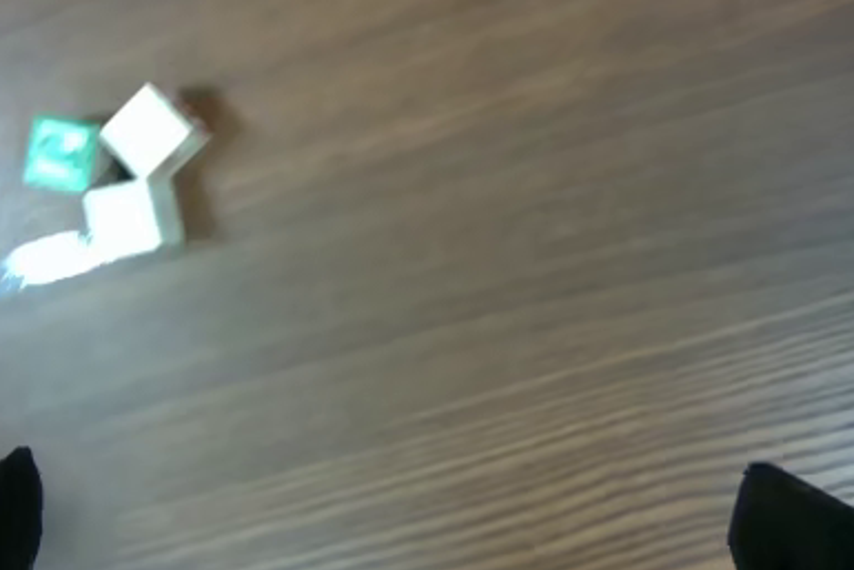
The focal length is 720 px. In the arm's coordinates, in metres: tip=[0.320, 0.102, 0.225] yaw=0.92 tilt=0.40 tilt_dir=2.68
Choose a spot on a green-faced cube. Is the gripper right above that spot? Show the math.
Green-faced cube: pixel (61, 169)
Going straight down, the gripper lands at: (428, 288)
Error right in the image: about -0.160 m
Error up in the image: about 0.054 m
Image right, in the arm's axes = (cos(yaw), sin(yaw)) = (cos(0.92), sin(0.92)) = (0.606, 0.796)
Image up, in the arm's axes = (-sin(yaw), cos(yaw)) = (-0.796, 0.606)
Move = error right * image right + error up * image up = -0.160 * (0.606, 0.796) + 0.054 * (-0.796, 0.606) = (-0.140, -0.095) m
Target = tip + move = (0.320, 0.102) + (-0.140, -0.095) = (0.180, 0.007) m
Length of the move = sqrt((-0.140)^2 + (-0.095)^2) = 0.169 m
Lined up (within 0.02 m)? 0.169 >= 0.02, so no
